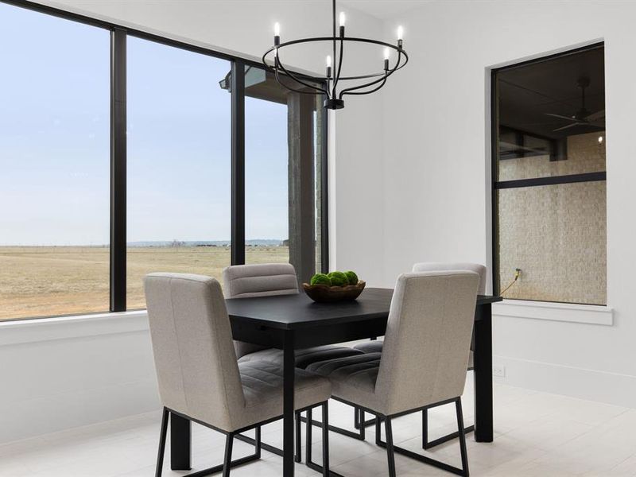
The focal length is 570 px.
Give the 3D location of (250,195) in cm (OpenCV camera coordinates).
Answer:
(-49, -30, 403)

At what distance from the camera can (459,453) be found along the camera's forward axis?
105 inches

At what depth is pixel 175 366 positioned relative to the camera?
2084 millimetres

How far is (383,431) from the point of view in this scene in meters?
2.94

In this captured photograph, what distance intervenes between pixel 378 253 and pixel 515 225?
116 cm

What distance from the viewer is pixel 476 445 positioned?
2.79 m

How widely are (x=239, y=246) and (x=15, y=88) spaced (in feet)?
5.42

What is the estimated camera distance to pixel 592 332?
3.60 m

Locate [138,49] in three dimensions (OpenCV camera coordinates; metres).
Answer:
(-1.09, -1.15, 3.43)

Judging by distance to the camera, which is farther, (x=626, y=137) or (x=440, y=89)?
(x=440, y=89)

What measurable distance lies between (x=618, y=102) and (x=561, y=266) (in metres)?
1.10

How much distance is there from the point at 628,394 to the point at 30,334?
340cm

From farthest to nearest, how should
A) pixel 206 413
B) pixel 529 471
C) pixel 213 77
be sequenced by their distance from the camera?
pixel 213 77 > pixel 529 471 > pixel 206 413

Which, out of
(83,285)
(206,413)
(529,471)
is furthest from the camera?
(83,285)

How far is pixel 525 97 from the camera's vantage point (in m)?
4.07

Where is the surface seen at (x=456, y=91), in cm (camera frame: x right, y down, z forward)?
(105, -112, 432)

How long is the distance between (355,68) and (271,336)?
3.11 meters

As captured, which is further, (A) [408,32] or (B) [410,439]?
(A) [408,32]

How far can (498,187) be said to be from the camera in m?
4.21

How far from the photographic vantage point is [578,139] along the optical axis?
379 cm

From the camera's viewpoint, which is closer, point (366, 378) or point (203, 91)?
point (366, 378)

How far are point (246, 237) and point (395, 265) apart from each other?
1.39 meters

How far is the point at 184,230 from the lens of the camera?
3.64 metres
